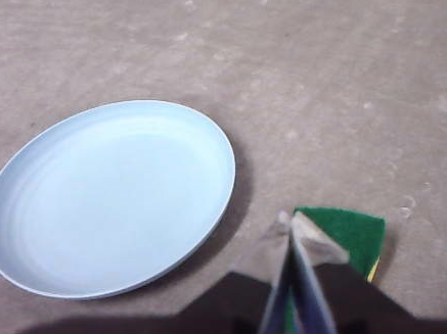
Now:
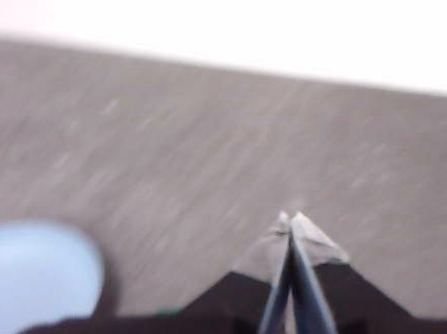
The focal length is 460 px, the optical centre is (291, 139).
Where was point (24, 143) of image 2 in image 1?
[143, 16]
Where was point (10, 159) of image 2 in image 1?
[131, 32]
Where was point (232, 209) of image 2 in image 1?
[367, 103]
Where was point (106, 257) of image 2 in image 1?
[236, 141]
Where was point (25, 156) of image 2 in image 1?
[145, 30]
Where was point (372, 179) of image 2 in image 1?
out of view
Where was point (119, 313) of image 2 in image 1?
[252, 201]
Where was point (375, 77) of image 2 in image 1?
out of view
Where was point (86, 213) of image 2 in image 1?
[211, 94]
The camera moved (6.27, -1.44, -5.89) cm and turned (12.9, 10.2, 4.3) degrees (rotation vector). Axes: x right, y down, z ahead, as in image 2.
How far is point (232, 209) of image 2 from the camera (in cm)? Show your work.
In image 1: (367, 103)
Lens distortion: small
With the camera's turn undone = (367, 103) rotated by (-12.9, -10.2, -4.3) degrees = (285, 205)
Disparity in x = 285 − 232 = 53 px
Pixels from centre = 285 − 291 = -6 px
Depth = (focal length × move right − pixels from centre × move ahead) ÷ disparity = (460 × 6.27 − (-6) × (-5.89)) ÷ 53 = (2884.2 − 35.34) ÷ 53 = 2848.86 ÷ 53 = 53.8 cm
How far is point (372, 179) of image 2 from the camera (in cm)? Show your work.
In image 1: out of view, so can't triangulate
Depth by eye ≈ 58.7 cm
